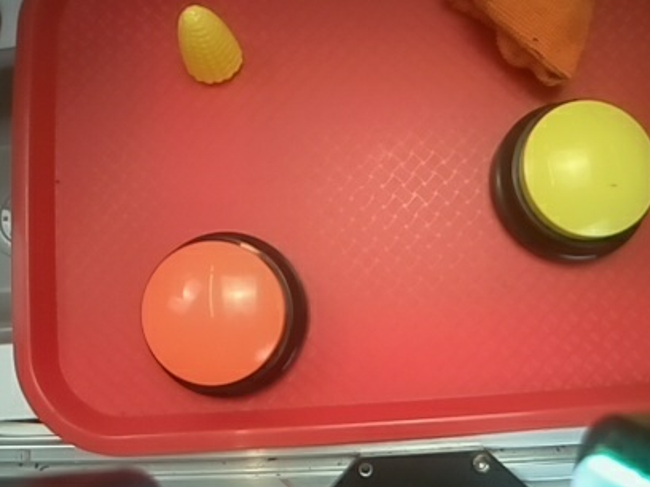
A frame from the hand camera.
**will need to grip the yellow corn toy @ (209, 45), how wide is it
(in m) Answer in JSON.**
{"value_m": 0.030}

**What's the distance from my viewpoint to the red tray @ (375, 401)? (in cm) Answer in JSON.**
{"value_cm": 28.5}

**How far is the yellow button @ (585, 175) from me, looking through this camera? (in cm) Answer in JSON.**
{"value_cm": 25.4}

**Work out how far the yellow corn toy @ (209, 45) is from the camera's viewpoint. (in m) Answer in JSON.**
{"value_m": 0.275}

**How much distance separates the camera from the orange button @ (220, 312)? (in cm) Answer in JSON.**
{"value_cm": 24.9}

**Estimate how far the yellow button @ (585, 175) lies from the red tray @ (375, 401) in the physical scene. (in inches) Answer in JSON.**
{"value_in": 6.2}

